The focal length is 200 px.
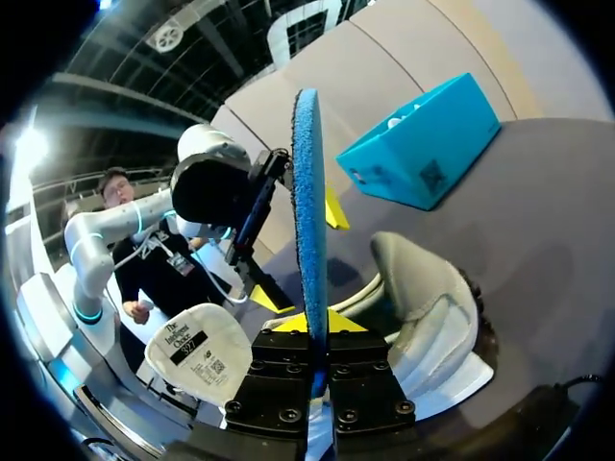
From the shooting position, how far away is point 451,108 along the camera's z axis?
9.53 inches

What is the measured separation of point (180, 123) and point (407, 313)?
5.981 meters

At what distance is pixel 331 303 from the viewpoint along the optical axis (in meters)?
0.311

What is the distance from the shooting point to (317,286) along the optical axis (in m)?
0.074

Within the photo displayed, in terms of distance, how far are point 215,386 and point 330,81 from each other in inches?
76.75

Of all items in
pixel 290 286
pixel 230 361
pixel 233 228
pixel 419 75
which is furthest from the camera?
pixel 419 75

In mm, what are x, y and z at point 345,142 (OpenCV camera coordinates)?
(208, -801, 1595)

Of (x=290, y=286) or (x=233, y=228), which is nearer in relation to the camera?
(x=233, y=228)

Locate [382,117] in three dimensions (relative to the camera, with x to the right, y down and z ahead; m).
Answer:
(0.540, -1.037, 1.495)

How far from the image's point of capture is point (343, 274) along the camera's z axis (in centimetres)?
34.8

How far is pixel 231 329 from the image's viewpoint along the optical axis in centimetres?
13.0

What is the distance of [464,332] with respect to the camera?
0.239 ft

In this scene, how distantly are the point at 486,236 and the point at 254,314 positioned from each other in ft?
1.793

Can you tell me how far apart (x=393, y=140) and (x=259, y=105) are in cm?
159.8

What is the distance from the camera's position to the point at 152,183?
4601 mm

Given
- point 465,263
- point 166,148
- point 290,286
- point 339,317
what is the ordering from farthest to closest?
point 166,148, point 290,286, point 465,263, point 339,317

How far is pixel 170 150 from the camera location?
419.4 cm

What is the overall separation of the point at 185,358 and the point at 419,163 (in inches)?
13.97

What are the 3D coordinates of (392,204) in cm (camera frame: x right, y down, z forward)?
(15.3, -6.9, 41.1)

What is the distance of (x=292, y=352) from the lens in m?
0.072

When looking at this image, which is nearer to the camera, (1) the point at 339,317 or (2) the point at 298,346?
(2) the point at 298,346

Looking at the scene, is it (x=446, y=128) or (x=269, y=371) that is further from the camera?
(x=446, y=128)

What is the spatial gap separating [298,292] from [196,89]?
539.1 cm
